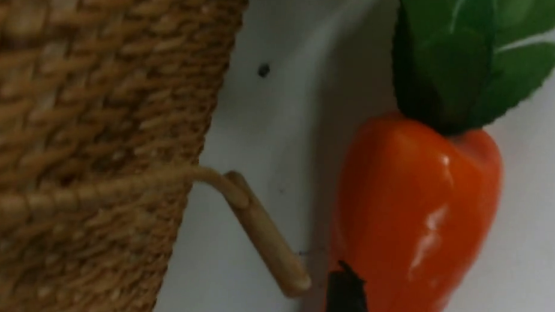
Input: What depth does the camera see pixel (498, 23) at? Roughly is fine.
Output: 11 cm
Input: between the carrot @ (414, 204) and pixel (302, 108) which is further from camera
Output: pixel (302, 108)
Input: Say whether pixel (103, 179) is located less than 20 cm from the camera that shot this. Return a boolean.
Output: true
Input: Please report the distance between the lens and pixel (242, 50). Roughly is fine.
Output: 16 cm
